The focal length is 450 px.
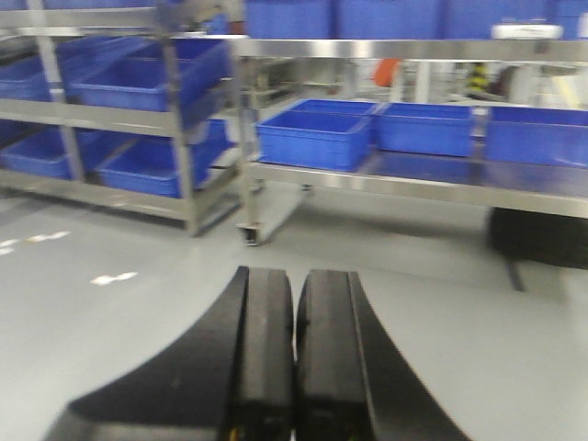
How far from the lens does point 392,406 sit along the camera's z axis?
0.239ft

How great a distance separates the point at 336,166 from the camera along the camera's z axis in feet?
5.785

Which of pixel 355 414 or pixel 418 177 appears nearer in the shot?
pixel 355 414

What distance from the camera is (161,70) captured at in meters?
2.283

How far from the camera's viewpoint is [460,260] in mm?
1819

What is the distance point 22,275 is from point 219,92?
116.6 centimetres

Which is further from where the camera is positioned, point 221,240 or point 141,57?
point 141,57

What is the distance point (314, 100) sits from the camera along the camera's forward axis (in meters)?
2.269

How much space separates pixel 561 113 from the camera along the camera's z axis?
1.804 m

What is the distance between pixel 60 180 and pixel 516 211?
2.131 meters

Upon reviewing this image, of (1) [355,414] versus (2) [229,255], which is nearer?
(1) [355,414]

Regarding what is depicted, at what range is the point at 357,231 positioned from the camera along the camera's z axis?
81.42 inches

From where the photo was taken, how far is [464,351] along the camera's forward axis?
1359 mm

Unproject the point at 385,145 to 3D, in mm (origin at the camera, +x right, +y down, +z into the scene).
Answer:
(424, -238, 1981)

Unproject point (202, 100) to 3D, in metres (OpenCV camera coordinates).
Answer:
(-0.385, -0.454, 2.071)

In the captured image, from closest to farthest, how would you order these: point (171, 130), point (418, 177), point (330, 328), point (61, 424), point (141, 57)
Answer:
point (61, 424) → point (330, 328) → point (418, 177) → point (171, 130) → point (141, 57)

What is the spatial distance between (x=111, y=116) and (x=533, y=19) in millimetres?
1616

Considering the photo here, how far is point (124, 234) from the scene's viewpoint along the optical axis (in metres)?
2.133

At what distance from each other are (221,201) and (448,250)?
1161mm

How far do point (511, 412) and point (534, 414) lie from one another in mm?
54

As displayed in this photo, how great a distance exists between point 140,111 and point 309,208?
92.4cm

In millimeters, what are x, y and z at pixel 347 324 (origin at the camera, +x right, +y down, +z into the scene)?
(13, 26, 96)

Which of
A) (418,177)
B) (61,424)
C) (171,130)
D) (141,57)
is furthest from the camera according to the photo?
(141,57)
